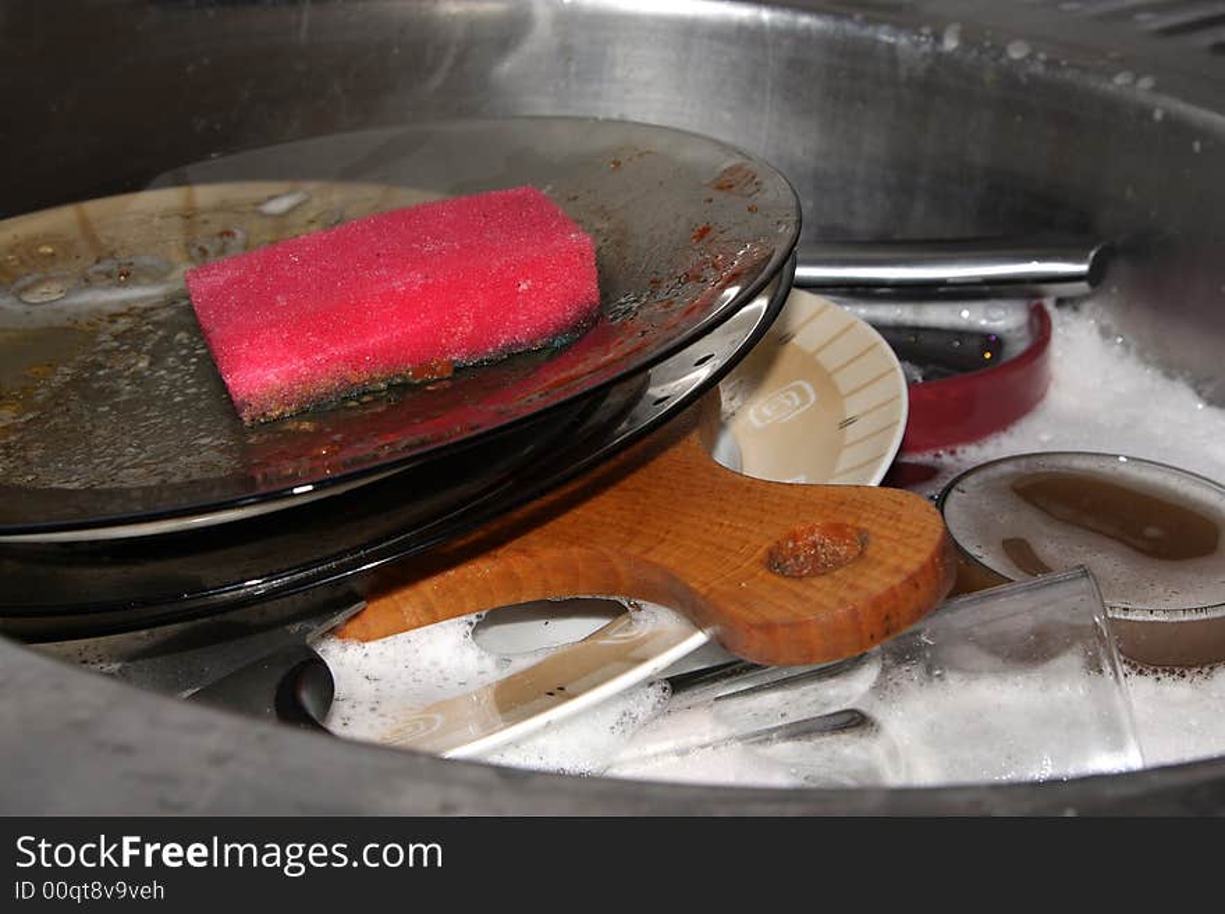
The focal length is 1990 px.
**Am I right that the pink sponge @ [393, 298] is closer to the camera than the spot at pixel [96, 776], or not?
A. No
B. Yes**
A. No

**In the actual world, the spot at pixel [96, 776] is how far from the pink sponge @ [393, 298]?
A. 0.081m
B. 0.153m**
B. 0.153m

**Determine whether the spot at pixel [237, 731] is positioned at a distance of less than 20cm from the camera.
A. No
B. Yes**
A. No

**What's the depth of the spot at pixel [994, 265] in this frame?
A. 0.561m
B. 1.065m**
A. 0.561m

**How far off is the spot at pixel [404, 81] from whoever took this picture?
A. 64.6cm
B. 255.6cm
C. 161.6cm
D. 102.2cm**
A. 64.6cm

